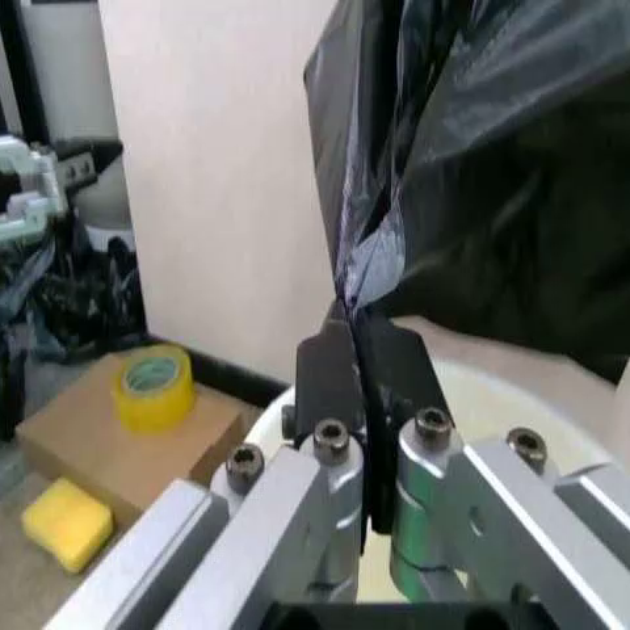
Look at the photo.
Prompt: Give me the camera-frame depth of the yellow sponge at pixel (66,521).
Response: 22.3 in

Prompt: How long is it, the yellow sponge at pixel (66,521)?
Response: 4.4 in

